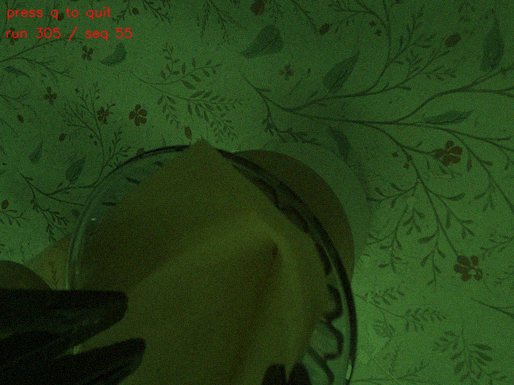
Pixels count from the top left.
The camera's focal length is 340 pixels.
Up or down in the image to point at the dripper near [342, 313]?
up
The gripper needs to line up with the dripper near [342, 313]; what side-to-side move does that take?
right 0.7 inches
